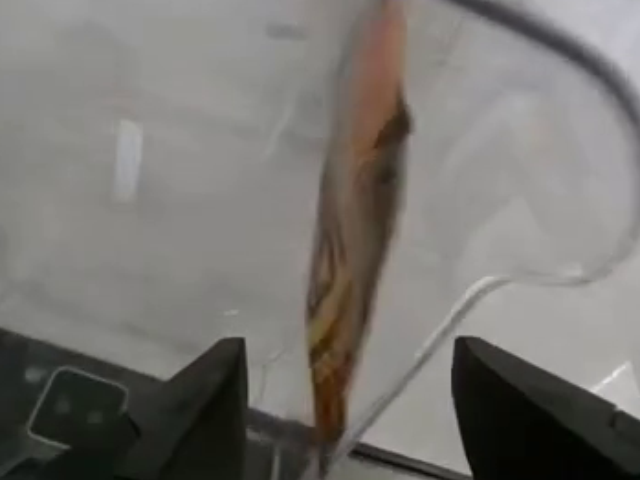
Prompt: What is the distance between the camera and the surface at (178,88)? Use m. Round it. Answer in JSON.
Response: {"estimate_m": 0.21}

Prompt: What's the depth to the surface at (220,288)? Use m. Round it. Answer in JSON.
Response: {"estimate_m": 0.28}

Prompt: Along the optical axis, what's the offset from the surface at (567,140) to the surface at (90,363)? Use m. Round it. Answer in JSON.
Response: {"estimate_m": 0.12}

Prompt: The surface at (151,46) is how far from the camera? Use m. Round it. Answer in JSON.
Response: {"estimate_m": 0.20}

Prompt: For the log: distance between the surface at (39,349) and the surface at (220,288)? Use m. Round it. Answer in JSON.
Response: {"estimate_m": 0.12}

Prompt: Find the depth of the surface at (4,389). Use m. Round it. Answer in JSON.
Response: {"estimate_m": 0.31}

